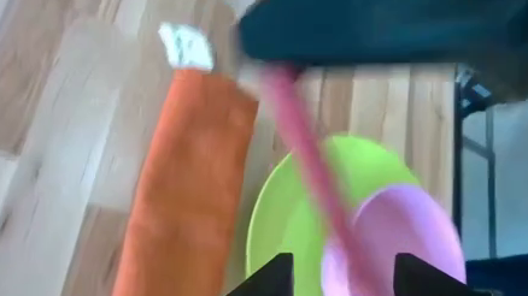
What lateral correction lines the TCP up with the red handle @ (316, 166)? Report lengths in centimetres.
Left 1.0 centimetres.
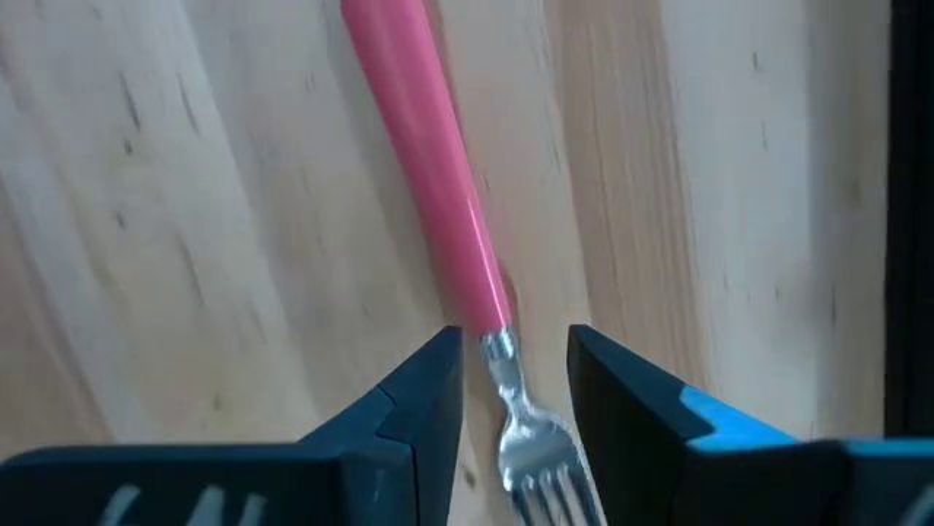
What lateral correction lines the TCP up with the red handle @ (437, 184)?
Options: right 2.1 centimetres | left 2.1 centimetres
left 2.1 centimetres
